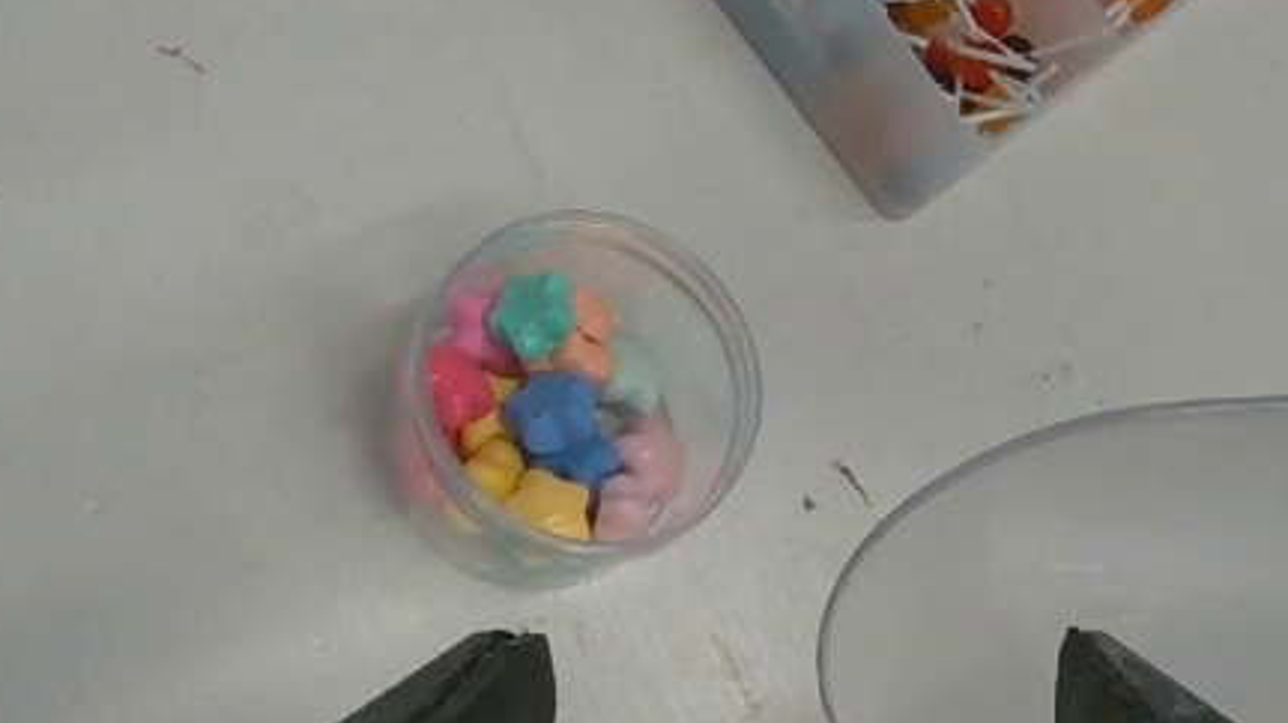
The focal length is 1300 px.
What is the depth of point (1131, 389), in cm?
43.7
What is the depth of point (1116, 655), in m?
0.130
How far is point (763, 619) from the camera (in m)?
0.368
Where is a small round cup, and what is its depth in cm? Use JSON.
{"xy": [602, 249], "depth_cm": 31.9}
